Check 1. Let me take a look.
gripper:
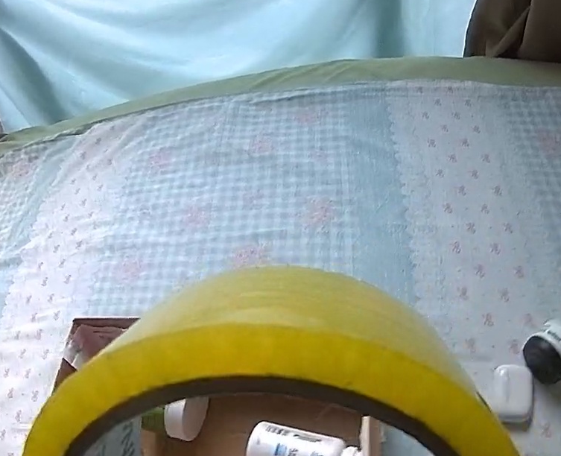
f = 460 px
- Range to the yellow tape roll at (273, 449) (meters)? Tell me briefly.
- Maybe 0.371 m.
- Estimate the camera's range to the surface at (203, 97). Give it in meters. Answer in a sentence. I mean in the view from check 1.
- It's about 0.811 m away.
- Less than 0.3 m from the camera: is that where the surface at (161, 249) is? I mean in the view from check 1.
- no
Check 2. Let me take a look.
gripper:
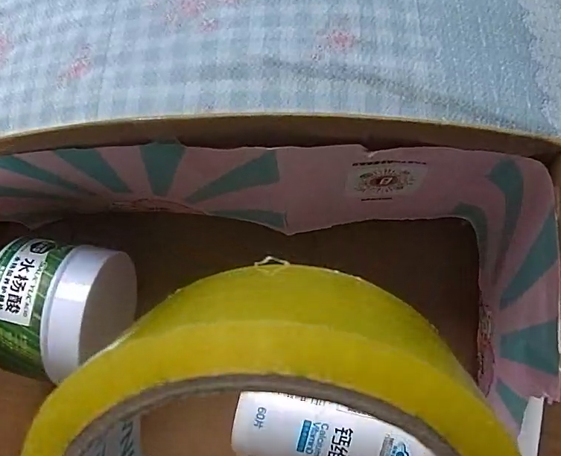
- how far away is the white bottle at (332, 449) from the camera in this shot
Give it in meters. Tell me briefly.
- Depth: 0.162 m.
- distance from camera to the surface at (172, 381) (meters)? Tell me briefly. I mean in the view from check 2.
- Looks like 0.061 m.
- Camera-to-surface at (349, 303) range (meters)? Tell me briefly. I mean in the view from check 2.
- Somewhere near 0.075 m.
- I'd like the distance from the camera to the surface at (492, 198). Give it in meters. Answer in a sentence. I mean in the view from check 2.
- I'd estimate 0.173 m.
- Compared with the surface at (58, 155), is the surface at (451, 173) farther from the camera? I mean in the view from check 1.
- no
